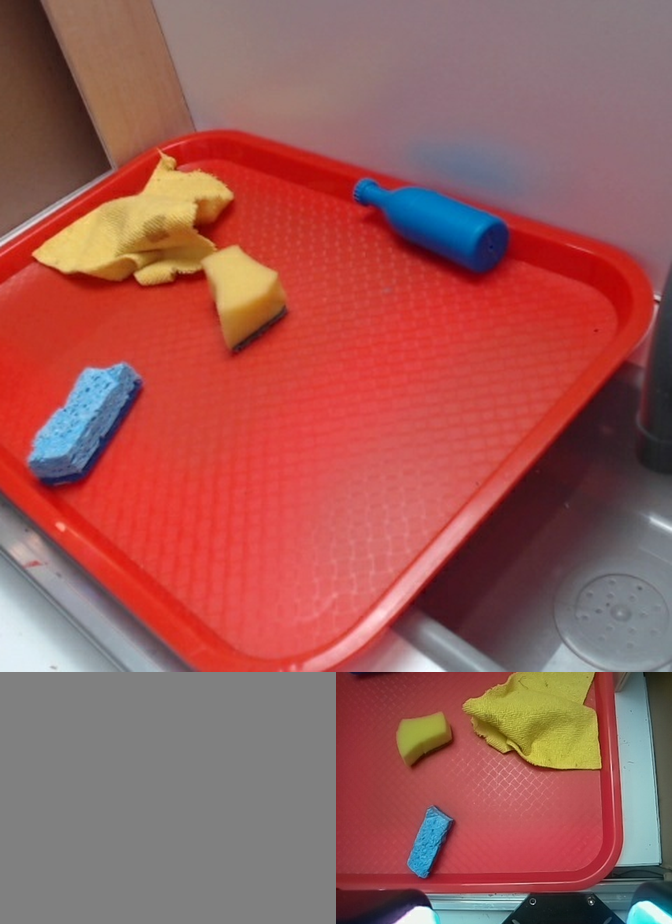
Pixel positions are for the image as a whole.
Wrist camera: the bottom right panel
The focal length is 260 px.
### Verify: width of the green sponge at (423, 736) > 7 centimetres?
No.

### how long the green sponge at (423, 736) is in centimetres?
6.0 centimetres.

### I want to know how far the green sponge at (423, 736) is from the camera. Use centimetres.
26.7 centimetres.

